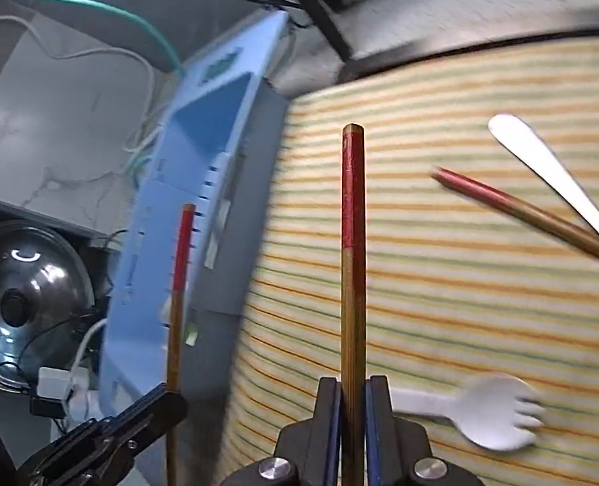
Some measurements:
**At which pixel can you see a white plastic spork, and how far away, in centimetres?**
(488, 409), 14.8 centimetres

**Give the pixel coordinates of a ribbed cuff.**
There isn't a ribbed cuff in this view.

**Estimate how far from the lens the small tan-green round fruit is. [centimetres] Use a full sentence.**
This photo doesn't show any small tan-green round fruit.

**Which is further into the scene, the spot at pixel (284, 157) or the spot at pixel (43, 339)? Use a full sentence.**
In this photo, of the spot at pixel (284, 157) and the spot at pixel (43, 339), the more distant one is the spot at pixel (43, 339).

